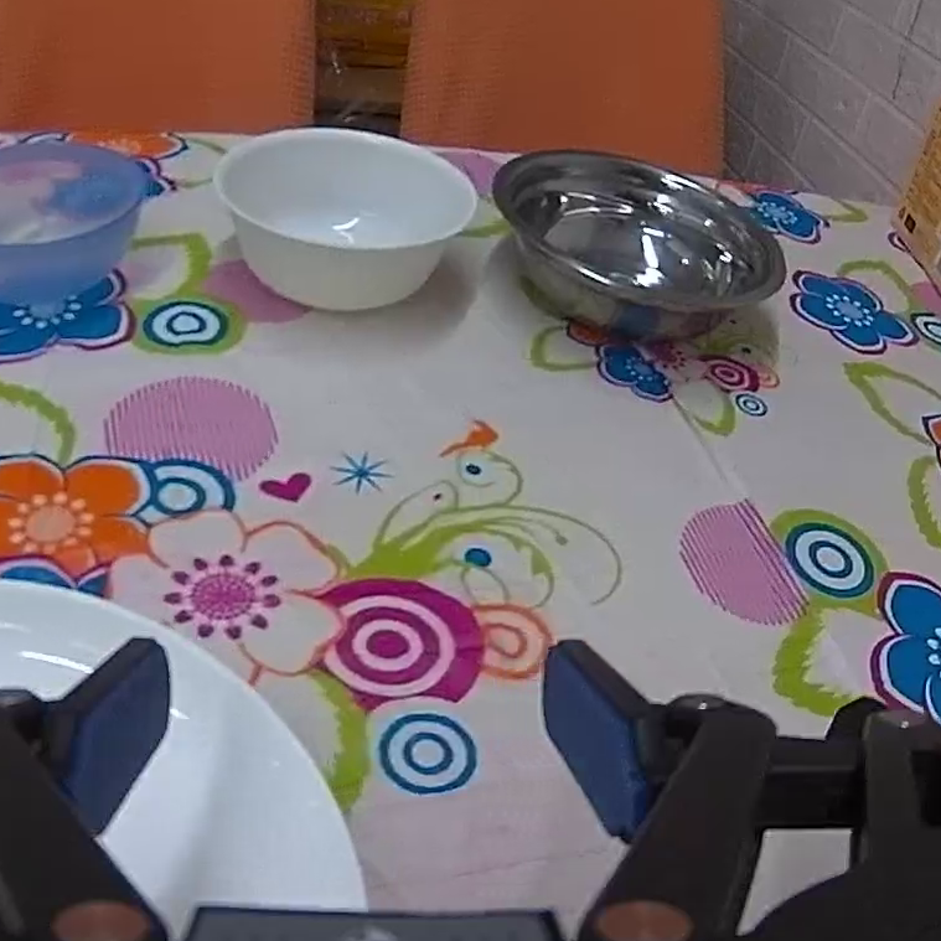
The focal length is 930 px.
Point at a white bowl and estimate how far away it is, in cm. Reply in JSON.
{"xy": [365, 192], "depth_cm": 44.1}
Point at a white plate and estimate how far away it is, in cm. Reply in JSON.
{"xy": [234, 820], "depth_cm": 19.2}
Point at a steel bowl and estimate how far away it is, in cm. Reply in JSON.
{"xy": [634, 248], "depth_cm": 45.1}
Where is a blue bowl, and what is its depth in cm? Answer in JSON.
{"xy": [21, 210], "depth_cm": 39.8}
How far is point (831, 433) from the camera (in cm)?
39.0
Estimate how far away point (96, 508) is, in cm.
30.0
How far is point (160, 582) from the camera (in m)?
0.282
